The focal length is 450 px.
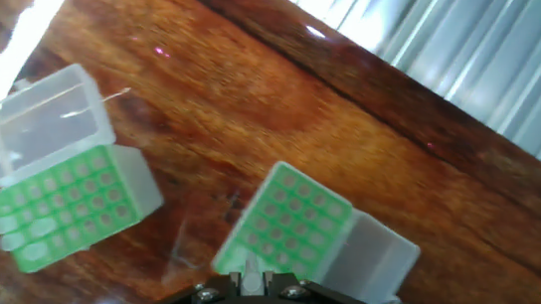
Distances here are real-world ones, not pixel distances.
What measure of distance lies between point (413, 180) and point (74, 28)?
0.469m

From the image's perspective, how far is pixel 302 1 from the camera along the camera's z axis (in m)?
0.572

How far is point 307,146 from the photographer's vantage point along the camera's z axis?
0.571 metres

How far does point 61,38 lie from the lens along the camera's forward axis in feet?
1.848

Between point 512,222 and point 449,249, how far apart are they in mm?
88

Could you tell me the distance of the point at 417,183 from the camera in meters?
0.575

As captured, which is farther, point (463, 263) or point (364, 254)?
point (463, 263)

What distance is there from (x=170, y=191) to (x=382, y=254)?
268mm

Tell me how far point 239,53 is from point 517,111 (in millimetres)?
360

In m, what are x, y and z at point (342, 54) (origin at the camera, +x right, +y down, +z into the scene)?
(0.091, -0.124, 0.572)

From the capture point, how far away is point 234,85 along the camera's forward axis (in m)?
0.569

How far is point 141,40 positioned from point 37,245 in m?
0.277

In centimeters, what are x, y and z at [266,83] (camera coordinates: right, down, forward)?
(-0.6, -8.6, 57.0)

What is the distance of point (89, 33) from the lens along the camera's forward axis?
56.4 cm

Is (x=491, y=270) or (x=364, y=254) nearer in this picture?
(x=364, y=254)

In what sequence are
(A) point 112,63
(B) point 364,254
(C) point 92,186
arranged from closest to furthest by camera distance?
(C) point 92,186 → (B) point 364,254 → (A) point 112,63

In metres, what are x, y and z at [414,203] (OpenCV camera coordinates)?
(0.182, 0.065, 0.575)

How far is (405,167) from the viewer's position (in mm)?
574

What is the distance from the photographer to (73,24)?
1.849 feet

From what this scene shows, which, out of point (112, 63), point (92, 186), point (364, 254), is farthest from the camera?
point (112, 63)

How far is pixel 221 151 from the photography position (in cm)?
56.9

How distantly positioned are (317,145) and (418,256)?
0.624ft

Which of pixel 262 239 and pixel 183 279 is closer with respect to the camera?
pixel 262 239
